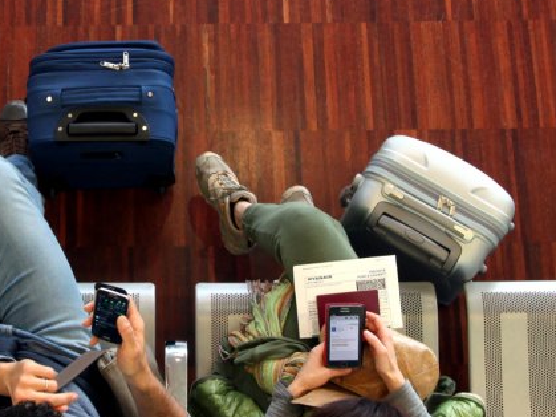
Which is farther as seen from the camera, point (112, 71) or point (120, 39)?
point (120, 39)

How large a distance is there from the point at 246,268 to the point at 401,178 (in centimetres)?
60

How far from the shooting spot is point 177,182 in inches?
108

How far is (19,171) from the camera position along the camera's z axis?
241 centimetres

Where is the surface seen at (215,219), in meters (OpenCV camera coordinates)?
(-0.18, 0.03, 2.74)

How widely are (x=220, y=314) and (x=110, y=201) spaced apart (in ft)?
2.14

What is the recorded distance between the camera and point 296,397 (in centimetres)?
189

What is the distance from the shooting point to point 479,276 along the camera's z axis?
2754mm

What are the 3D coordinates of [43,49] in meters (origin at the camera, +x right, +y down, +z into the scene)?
(-0.70, -0.47, 2.84)

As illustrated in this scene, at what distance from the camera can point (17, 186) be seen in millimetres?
2233

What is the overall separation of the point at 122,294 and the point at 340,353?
452mm

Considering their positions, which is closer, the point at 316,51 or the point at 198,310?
the point at 198,310

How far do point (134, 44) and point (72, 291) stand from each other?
2.24 ft

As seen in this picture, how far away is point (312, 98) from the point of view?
284cm

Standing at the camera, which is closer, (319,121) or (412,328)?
(412,328)

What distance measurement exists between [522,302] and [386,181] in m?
0.44

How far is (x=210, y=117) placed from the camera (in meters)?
2.81

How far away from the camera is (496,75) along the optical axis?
2891mm

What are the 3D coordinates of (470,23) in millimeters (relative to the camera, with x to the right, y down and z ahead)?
(596, -573, 2930)

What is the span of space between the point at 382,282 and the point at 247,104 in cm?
91

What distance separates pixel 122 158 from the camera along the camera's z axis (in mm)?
2439
